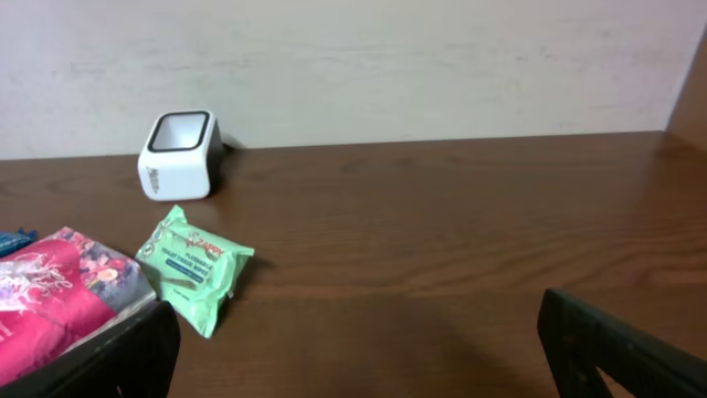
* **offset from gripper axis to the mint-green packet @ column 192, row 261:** Left: 14 centimeters / down: 11 centimeters.
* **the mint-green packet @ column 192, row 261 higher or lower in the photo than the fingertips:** Higher.
